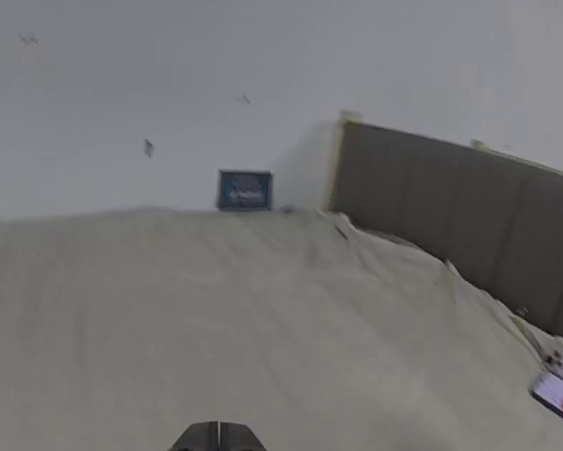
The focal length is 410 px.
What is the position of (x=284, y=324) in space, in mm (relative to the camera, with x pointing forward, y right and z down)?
(629, 6, 154)

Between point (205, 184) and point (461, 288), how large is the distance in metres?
0.768

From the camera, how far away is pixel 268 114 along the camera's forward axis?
4.047 feet

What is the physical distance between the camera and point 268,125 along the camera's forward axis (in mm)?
1243

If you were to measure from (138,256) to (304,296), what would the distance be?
0.342 m

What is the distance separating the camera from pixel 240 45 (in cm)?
112.0

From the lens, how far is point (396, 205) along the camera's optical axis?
105.0 centimetres

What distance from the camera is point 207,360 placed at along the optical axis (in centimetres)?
51.0

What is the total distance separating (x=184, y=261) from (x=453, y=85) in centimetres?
138.5

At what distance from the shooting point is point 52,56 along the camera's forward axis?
2.877 feet

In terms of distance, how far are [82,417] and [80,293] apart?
28.2 cm

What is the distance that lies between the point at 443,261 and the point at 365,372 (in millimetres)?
463

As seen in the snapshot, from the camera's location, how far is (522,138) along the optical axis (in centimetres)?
195.8

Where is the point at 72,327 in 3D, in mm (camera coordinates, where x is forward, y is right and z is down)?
(510, -292, 144)

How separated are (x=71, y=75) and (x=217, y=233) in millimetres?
568

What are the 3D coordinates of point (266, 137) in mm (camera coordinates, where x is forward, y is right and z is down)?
(1254, -42, -276)

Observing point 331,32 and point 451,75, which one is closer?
point 331,32

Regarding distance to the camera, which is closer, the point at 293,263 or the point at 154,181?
the point at 293,263

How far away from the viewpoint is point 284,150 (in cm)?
129.8

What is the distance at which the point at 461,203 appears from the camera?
2.841 ft

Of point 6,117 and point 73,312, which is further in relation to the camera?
point 6,117

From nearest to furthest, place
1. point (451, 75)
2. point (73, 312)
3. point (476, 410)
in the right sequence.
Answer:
1. point (476, 410)
2. point (73, 312)
3. point (451, 75)

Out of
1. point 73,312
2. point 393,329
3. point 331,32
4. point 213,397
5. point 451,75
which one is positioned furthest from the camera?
point 451,75
